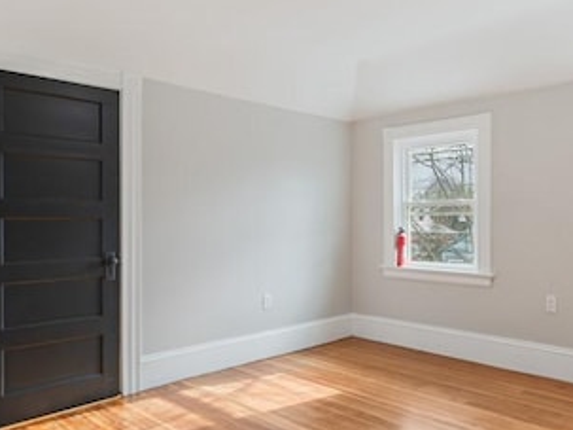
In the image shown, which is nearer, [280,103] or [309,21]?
[309,21]

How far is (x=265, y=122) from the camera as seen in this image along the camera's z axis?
449 cm

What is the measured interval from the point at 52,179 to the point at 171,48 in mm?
1113

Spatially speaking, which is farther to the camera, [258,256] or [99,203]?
[258,256]

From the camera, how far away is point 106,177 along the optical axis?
3.68 metres

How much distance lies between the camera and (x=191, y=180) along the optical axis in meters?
4.08

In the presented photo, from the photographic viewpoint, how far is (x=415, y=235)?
15.4 feet

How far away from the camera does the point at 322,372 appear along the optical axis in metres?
3.98

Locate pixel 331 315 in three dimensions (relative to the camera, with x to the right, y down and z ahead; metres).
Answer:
(0.46, 0.96, 4.98)

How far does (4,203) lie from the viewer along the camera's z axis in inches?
130

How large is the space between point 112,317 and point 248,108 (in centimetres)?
187

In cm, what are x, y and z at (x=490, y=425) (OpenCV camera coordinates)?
(116, 120, 276)

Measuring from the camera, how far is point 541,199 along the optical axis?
11.8 feet

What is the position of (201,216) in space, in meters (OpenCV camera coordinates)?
(-0.60, 0.02, 4.13)

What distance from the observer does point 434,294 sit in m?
4.37

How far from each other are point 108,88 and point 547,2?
2.79 m

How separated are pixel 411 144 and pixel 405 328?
5.51ft

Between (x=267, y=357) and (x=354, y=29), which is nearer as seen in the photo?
(x=354, y=29)

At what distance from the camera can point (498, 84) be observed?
378cm

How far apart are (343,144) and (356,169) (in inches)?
10.6

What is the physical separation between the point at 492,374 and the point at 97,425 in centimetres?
264
